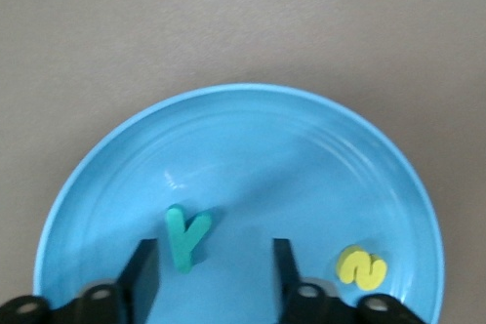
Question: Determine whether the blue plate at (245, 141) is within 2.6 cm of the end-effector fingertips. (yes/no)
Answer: no

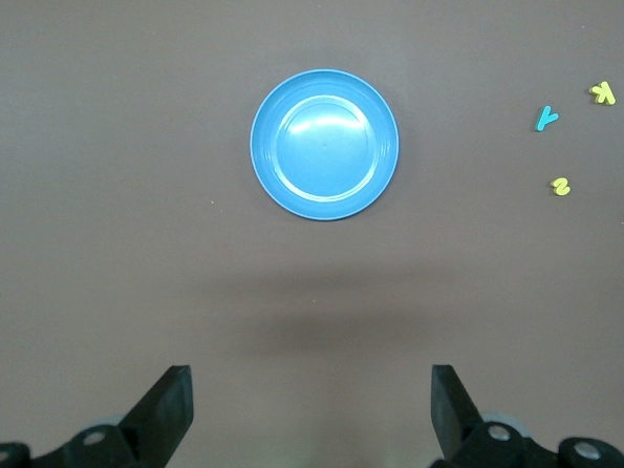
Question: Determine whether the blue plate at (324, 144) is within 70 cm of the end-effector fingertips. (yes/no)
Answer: yes

